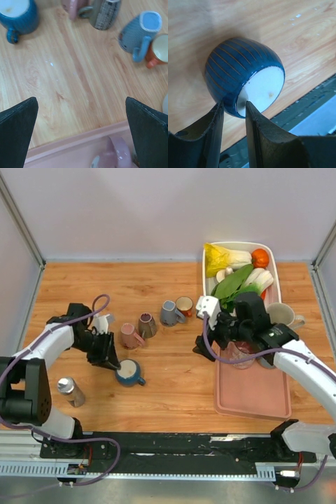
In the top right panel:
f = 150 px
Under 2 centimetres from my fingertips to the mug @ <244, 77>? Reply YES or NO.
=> NO
